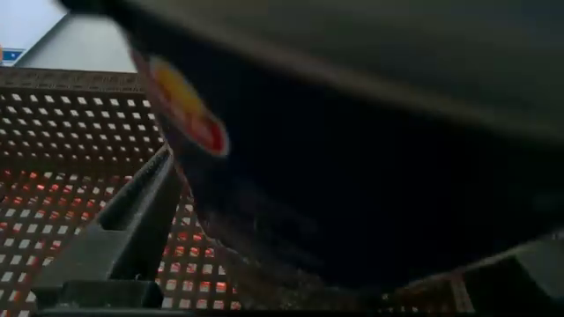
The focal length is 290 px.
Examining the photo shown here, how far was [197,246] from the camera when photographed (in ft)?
0.65

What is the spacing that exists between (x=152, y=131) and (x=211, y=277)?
0.361ft

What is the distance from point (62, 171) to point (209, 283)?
153 mm

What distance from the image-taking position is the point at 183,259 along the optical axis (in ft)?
0.64

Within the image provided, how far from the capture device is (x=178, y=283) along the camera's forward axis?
0.612ft

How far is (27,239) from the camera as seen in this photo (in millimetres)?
204

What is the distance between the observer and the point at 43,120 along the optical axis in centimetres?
20.0

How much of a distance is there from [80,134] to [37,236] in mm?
79

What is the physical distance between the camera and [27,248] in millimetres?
200

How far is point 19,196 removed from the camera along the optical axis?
220 millimetres

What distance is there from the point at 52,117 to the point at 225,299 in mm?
172

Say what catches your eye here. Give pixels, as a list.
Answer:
- chip can (352, 176)

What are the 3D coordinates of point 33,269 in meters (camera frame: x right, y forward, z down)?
(-0.168, 0.194, 0.072)

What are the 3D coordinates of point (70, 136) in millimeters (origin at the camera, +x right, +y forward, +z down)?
(-155, 210, -19)

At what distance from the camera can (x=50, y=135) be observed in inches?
8.24
